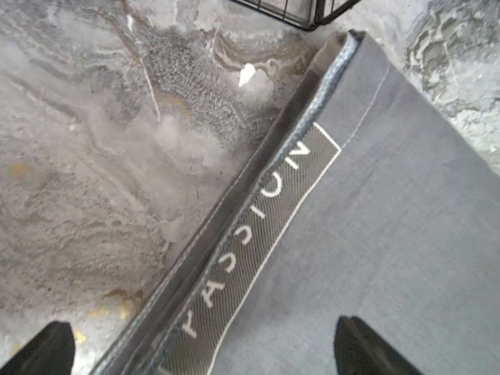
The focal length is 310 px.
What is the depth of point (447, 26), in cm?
18.8
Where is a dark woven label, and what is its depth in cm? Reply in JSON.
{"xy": [264, 221], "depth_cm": 13.9}
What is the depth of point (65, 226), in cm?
13.4
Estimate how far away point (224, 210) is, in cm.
14.6
